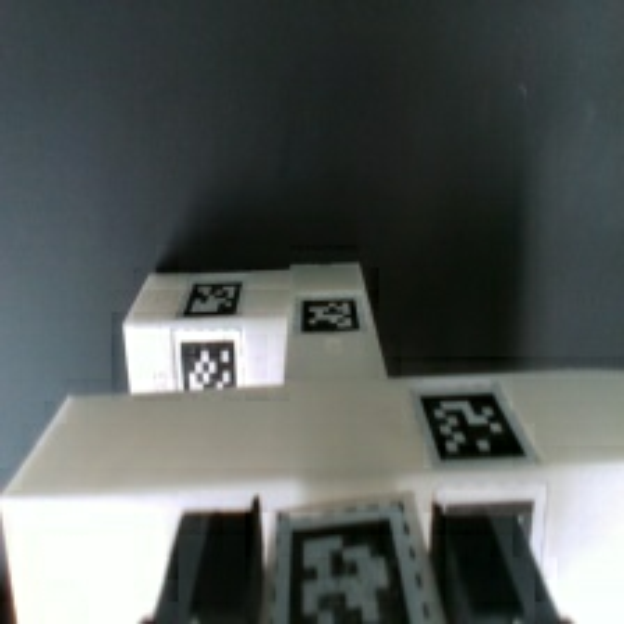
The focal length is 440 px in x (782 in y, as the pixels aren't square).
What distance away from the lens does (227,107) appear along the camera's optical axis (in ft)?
0.602

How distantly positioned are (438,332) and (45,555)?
15.9cm

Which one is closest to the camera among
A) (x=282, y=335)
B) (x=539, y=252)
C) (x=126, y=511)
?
(x=126, y=511)

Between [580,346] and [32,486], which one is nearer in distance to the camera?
[32,486]

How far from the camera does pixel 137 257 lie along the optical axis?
7.65 inches

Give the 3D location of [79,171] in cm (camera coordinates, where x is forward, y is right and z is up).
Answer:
(18.7, -10.0, 3.2)

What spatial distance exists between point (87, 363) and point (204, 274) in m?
0.060

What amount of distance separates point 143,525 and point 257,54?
11.8cm

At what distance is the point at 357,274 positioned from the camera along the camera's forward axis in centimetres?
18.7

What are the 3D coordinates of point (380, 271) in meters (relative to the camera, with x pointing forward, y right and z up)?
(0.198, 0.029, 0.009)

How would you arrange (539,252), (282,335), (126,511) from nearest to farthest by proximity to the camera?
(126,511)
(282,335)
(539,252)

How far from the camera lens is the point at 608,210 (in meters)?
0.194

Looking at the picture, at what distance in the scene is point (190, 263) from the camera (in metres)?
0.195

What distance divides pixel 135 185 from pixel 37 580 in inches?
4.31

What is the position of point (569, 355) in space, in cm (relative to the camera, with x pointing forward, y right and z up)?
(20.7, 11.8, -1.3)

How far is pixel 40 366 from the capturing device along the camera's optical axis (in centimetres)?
20.1

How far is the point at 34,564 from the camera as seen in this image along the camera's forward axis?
101 mm

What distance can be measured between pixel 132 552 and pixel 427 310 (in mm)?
140

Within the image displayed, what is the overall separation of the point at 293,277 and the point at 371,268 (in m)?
0.037

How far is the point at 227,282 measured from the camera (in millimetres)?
189

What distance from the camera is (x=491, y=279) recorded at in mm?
199

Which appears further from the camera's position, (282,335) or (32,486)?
(282,335)
